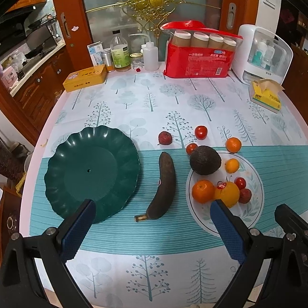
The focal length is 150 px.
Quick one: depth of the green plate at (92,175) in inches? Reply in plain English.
Measured from the camera, the green plate at (92,175) is 11.8 in away.
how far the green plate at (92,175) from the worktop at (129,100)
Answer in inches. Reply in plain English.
A string stretched from the green plate at (92,175) to the worktop at (129,100) would measure 10.4 in.
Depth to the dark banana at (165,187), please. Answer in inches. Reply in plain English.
Seen from the camera, the dark banana at (165,187) lies at a depth of 10.2 in.
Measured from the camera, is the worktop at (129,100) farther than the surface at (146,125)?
yes
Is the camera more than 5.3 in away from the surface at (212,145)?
yes
